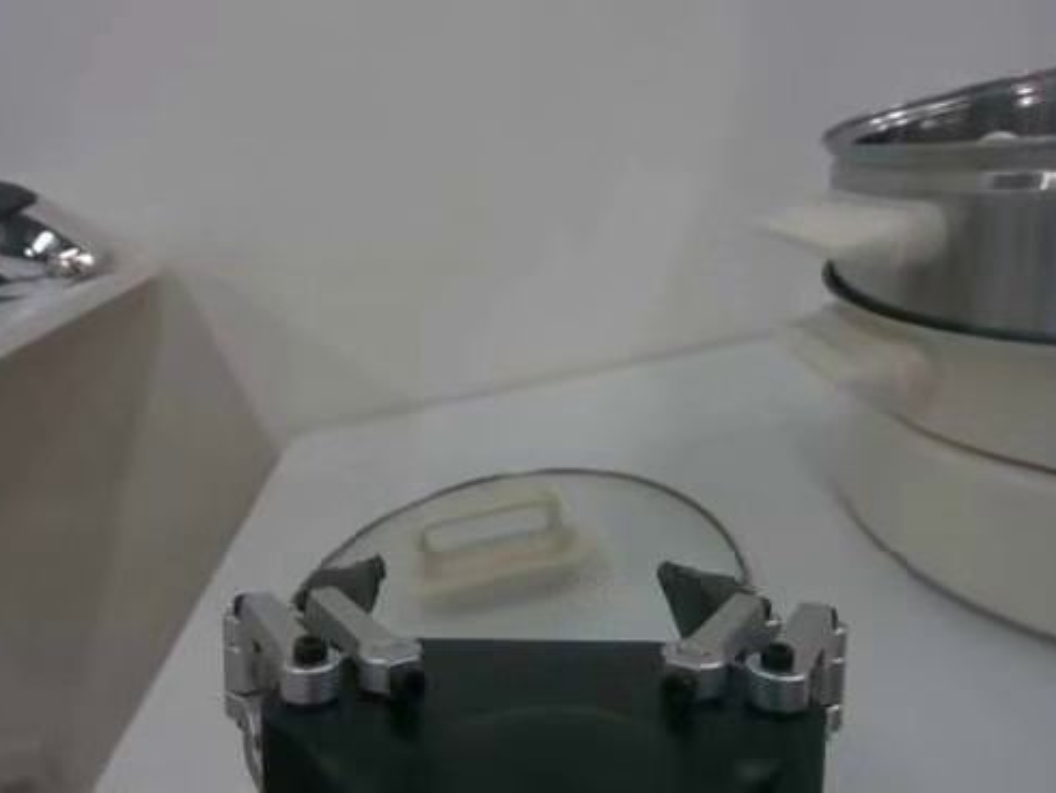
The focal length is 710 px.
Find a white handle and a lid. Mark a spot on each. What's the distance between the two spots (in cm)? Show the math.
White handle: at (860, 229), depth ≈ 28.3 cm
Lid: at (524, 554), depth ≈ 40.0 cm
Offset in the image plane ≈ 20.3 cm
Depth offset = 40.0 - 28.3 = 11.7 cm
Straight-line distance = sqrt(offset in the image plane^2 + depth offset^2) = sqrt(20.3^2 + 11.7^2) = 23.4 cm
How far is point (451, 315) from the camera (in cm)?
68.9
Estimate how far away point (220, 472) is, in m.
0.75
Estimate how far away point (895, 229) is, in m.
0.28
